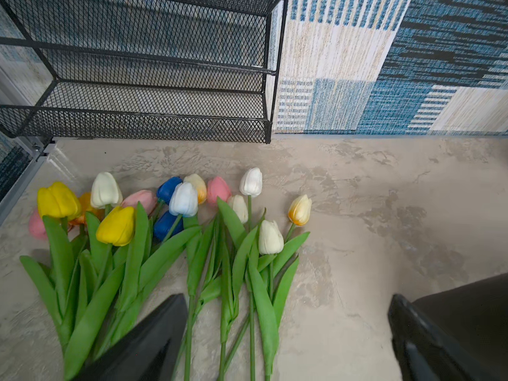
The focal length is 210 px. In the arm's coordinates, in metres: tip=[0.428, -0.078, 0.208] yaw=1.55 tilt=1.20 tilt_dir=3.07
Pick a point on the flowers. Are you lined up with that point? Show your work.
Flowers: at (190, 230)
Spot straight below the gripper: (260, 355)
Error right in the picture ≈ -0.099 m
Error up in the picture ≈ 0.117 m
Picture right, in the arm's axes = (cos(yaw), sin(yaw)) = (cos(1.55), sin(1.55)) = (0.021, 1.000)
Picture up, in the arm's axes = (-sin(yaw), cos(yaw)) = (-1.000, 0.021)
Move = error right × picture right + error up × picture up = -0.099 × (0.021, 1.000) + 0.117 × (-1.000, 0.021) = (-0.119, -0.097) m
Goal = tip + move = (0.428, -0.078) + (-0.119, -0.097) = (0.309, -0.175) m
Length of the move = √((-0.119)² + (-0.097)²) = 0.154 m
Lined up (within 0.02 m)? 0.154 ≥ 0.02, so no
